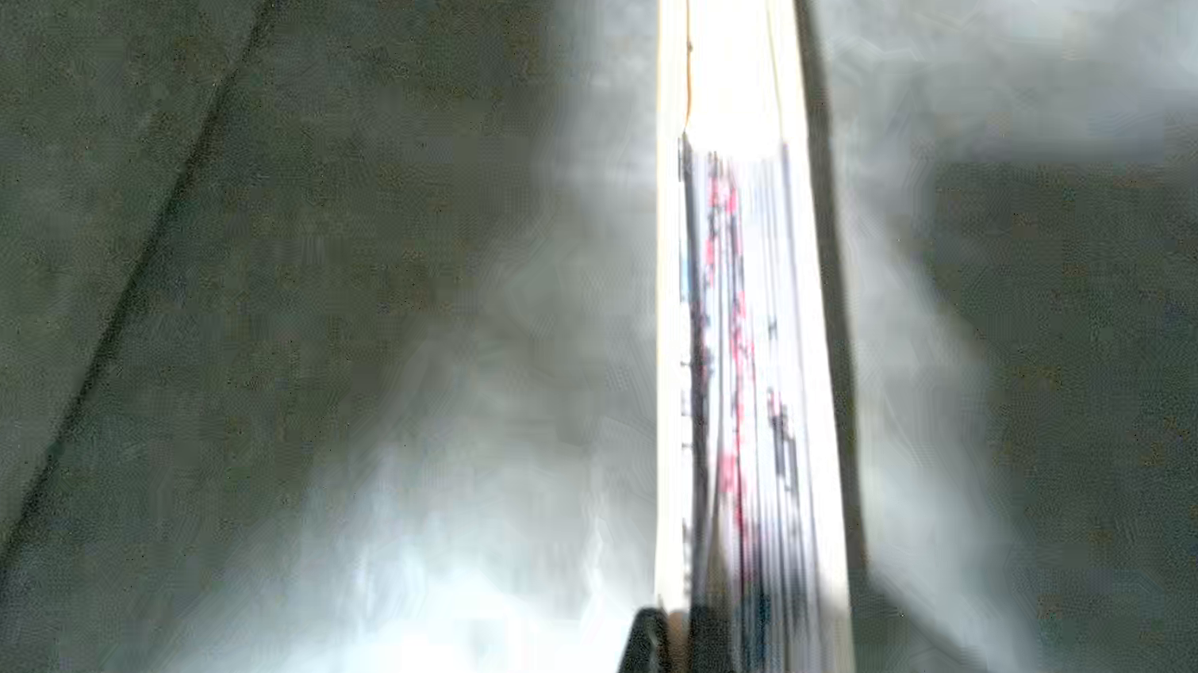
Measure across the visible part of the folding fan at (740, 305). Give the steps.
Real size ≈ 3.5 cm
Edge pixels: (657, 312), (823, 300)
Size in pixels = √((823 − 657)² + (312 − 300)²) = 166 px
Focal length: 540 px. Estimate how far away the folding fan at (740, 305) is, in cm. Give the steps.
Distance = focal length × real size ÷ size in pixels = 540 × 3.5 ÷ 166 = 11.4 cm
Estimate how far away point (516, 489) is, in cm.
11.1
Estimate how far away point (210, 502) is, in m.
0.117
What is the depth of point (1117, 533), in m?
0.105
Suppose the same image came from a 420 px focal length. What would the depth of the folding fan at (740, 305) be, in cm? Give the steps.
Distance = focal length × real size ÷ size in pixels = 420 × 3.5 ÷ 166 = 8.9 cm
